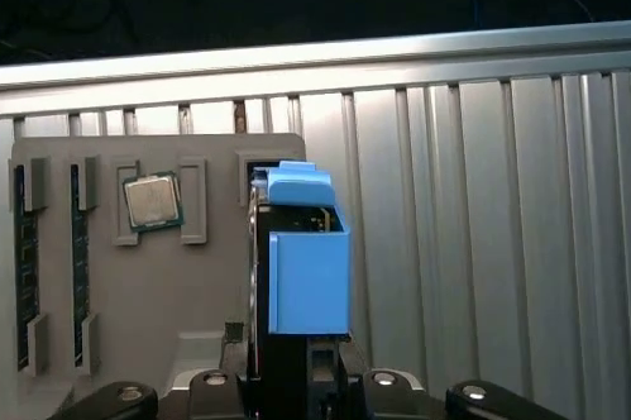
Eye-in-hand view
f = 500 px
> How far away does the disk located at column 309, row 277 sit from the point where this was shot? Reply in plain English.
The scene depth at the disk located at column 309, row 277 is 119 mm.
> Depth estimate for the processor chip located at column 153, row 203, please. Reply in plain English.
The estimated depth of the processor chip located at column 153, row 203 from the camera is 344 mm.
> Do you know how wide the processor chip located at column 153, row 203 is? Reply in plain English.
To fit around the processor chip located at column 153, row 203, the fingers should spread 36 mm.
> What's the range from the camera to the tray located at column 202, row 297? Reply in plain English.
The scene depth at the tray located at column 202, row 297 is 357 mm.
